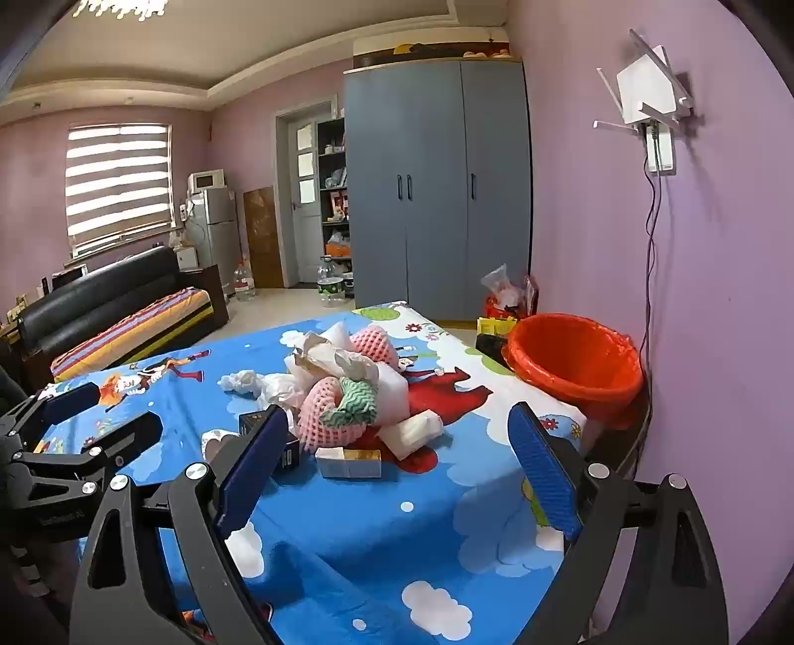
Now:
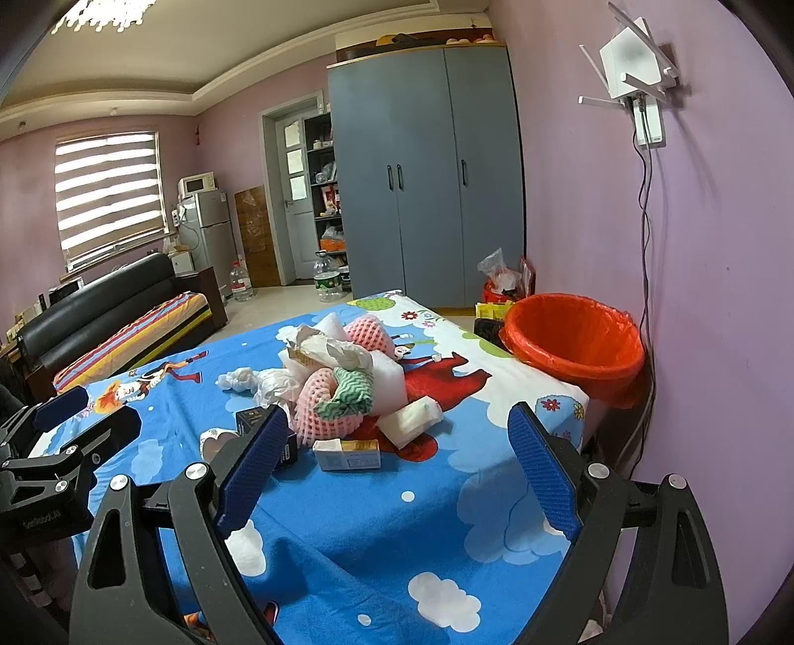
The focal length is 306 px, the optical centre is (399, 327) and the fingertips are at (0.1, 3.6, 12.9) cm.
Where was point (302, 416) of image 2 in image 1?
[306, 423]
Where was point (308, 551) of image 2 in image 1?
[307, 556]
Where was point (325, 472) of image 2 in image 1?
[326, 479]
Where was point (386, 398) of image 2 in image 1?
[389, 409]
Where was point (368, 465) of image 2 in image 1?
[369, 474]
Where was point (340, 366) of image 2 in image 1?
[346, 376]
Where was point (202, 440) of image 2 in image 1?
[205, 441]
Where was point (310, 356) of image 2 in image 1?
[317, 364]
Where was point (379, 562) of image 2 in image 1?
[376, 569]
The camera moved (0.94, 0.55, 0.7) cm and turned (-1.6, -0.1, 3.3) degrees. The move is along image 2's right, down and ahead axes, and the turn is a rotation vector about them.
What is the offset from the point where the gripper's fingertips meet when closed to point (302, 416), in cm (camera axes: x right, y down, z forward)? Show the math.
Same point in image 1: (306, 423)
Lens distortion: small
With the camera's turn undone = (306, 423) rotated by (1.6, 0.1, -3.3) degrees = (313, 419)
Parallax in x = 313 - 302 = 11 px
Pixels from centre = 313 - 399 = -86 px
Depth = (focal length × move right - pixels from centre × move ahead) / parallax = (306 × 0.94 - (-86) × 0.7) / 11 = (287.64 - (-60.2)) / 11 = 347.84 / 11 = 31.6 cm
Right of the camera ≈ -10.7 cm
Down from the camera ≈ 9.9 cm
Offset = (right, down, depth) - fingertips = (-10.7, 9.9, 31.6) - (0.1, 3.6, 12.9) = (-10.8, 6.3, 18.7) cm
Is that point where the fingertips would close? no
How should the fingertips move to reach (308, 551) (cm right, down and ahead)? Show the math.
Same point in image 1: (307, 556)
Lens distortion: too large to triangulate
Depth ≈ 19.8 cm
Right of the camera ≈ -7.7 cm
Down from the camera ≈ 19.0 cm
Offset = (right, down, depth) - fingertips = (-7.7, 19.0, 19.8) - (0.1, 3.6, 12.9) = (-7.8, 15.4, 6.9) cm
Is that point where the fingertips would close? no
